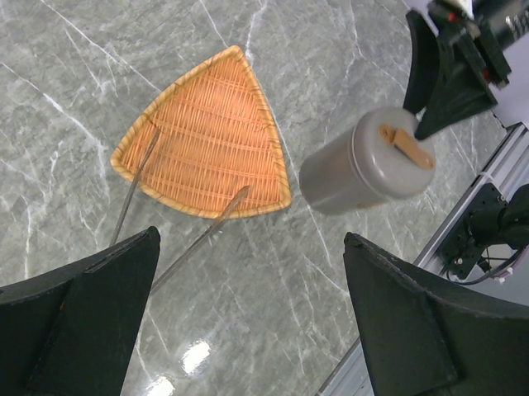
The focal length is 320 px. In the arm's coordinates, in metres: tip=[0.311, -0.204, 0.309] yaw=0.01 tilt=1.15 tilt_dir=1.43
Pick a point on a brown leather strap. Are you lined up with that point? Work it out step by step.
Brown leather strap: at (397, 138)
Going straight down, the gripper lands at: (189, 264)
Gap right in the image: about 0.193 m
Gap up in the image: about 0.131 m
Image right, in the arm's axes = (cos(yaw), sin(yaw)) = (cos(0.01), sin(0.01)) = (1.000, 0.010)
Image up, in the arm's axes = (-sin(yaw), cos(yaw)) = (-0.010, 1.000)
Move = gap right * image right + gap up * image up = 0.193 * (1.000, 0.010) + 0.131 * (-0.010, 1.000) = (0.192, 0.133) m
Goal = tip + move = (0.311, -0.204) + (0.192, 0.133) = (0.503, -0.071) m
Length of the move = sqrt(0.192^2 + 0.133^2) = 0.234 m
Lined up (within 0.02 m)? 0.234 >= 0.02, so no
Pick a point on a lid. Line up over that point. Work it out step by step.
Lid: at (384, 167)
Going straight down, the gripper lands at: (189, 264)
Gap right in the image: about 0.179 m
Gap up in the image: about 0.099 m
Image right, in the arm's axes = (cos(yaw), sin(yaw)) = (cos(0.01), sin(0.01)) = (1.000, 0.010)
Image up, in the arm's axes = (-sin(yaw), cos(yaw)) = (-0.010, 1.000)
Move = gap right * image right + gap up * image up = 0.179 * (1.000, 0.010) + 0.099 * (-0.010, 1.000) = (0.178, 0.101) m
Goal = tip + move = (0.311, -0.204) + (0.178, 0.101) = (0.489, -0.103) m
Length of the move = sqrt(0.178^2 + 0.101^2) = 0.205 m
Lined up before moving (within 0.02 m)? 0.205 >= 0.02, so no
